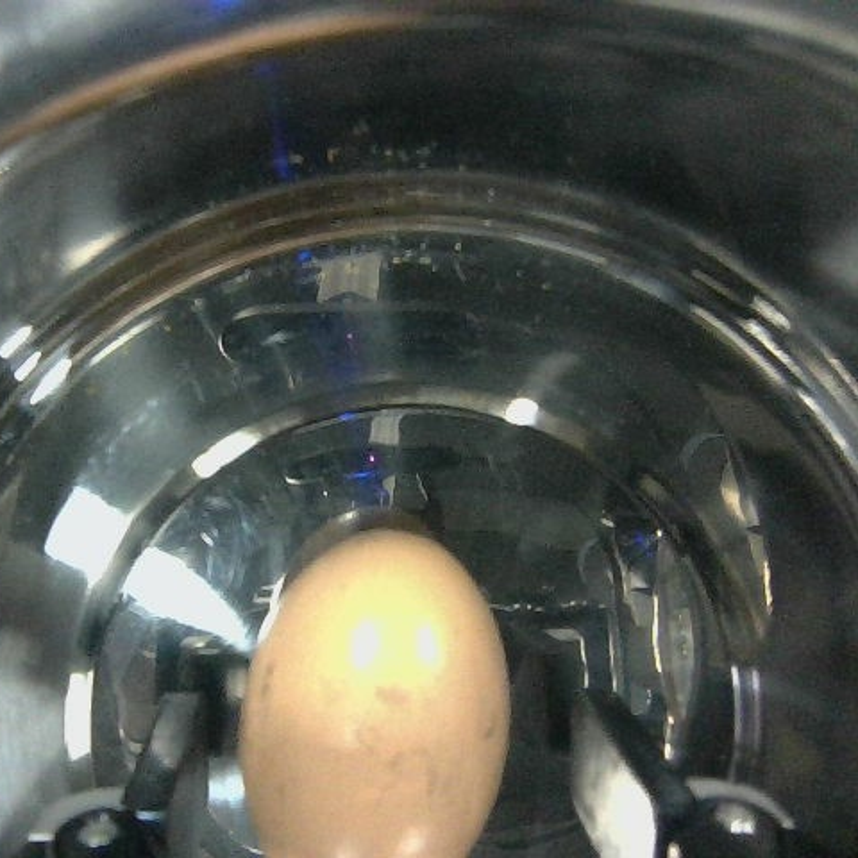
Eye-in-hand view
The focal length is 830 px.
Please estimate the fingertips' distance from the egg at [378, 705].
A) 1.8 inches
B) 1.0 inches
A)
